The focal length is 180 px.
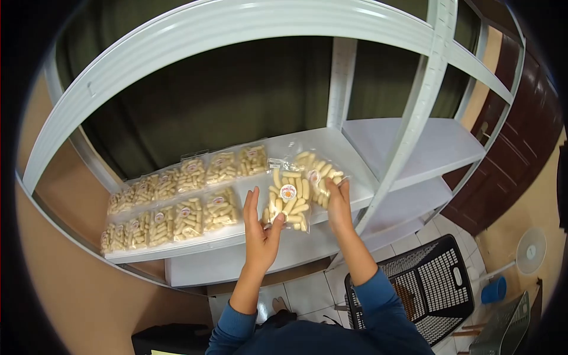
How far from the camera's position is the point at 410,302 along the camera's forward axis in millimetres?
668

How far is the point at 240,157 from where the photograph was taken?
0.505 meters

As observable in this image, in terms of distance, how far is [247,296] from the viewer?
0.258 metres

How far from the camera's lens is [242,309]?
0.253 meters

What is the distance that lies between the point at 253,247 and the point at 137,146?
0.508 metres

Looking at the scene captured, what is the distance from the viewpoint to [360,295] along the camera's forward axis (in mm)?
294

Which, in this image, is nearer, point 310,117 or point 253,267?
point 253,267

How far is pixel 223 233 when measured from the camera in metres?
0.367

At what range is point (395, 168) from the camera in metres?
0.349

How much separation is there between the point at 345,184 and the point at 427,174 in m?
0.384

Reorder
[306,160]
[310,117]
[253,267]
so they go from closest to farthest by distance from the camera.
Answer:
[253,267]
[306,160]
[310,117]

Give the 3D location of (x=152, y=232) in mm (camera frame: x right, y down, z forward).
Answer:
(-345, 112, 336)

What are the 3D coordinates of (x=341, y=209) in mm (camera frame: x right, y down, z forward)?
(82, 39, 305)

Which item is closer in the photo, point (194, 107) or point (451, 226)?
point (194, 107)

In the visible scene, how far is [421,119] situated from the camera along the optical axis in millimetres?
258

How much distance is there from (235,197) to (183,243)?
0.168 m

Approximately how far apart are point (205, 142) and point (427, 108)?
571mm

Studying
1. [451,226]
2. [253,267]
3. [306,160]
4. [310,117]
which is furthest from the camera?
[451,226]

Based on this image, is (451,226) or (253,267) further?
(451,226)

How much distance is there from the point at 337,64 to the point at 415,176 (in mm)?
419

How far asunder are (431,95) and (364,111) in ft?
1.287

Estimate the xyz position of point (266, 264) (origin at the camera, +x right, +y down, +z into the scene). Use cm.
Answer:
(-4.4, 12.6, 27.6)

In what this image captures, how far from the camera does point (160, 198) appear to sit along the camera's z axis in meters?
0.411
